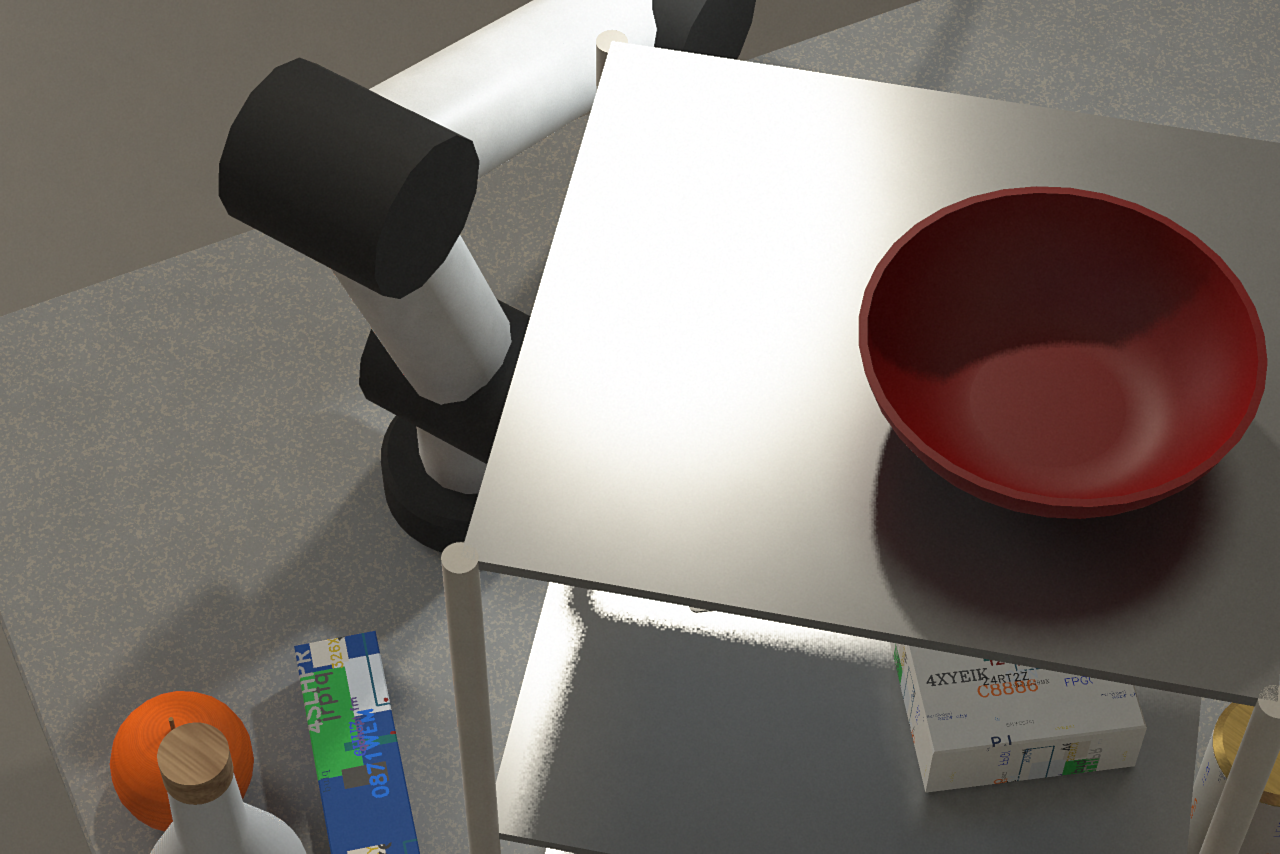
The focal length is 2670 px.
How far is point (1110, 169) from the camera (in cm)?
96.4
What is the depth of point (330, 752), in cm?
142.0
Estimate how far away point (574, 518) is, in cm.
87.2
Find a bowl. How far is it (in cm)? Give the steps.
Pixel: (1061, 351)
Edge pixels: (858, 319), (1264, 386)
Span in the image = √((1264 − 858)² + (386 − 319)²) = 411 px
Actual span ≈ 13.2 cm
Distance from the camera = focal length × actual span ÷ span in the image = 2670 × 13.2 ÷ 411 = 85.8 cm
